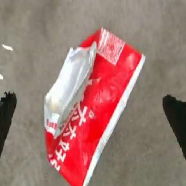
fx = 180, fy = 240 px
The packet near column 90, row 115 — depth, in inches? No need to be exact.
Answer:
9 in
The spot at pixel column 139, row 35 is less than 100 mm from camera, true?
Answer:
No
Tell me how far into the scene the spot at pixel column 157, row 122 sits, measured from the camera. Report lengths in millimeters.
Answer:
247 mm
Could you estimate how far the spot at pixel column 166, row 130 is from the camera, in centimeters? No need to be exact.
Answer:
25 cm
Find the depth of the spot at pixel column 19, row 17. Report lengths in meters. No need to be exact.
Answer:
0.27 m
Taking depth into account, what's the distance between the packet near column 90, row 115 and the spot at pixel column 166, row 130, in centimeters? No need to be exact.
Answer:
10 cm
